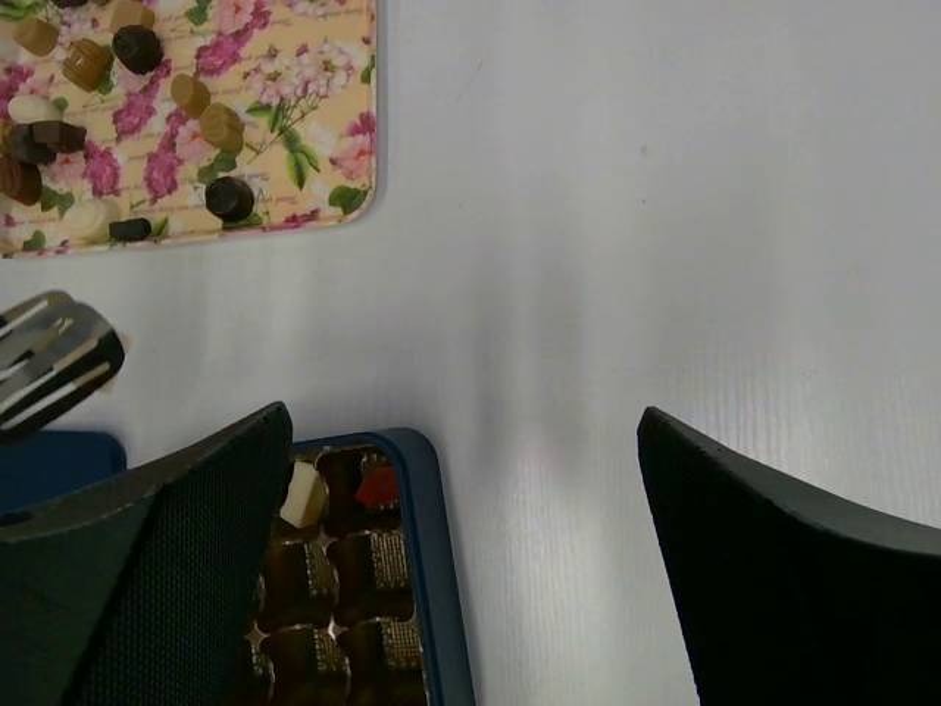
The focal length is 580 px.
fingertip-to-box seen at (428, 559) lateral offset: left by 0.7 inches
remaining stroke from the gripper tips to the tray seen at (296, 88): 10.9 inches
forward reach from fingertips to the box seen at (428, 559): 0.8 inches
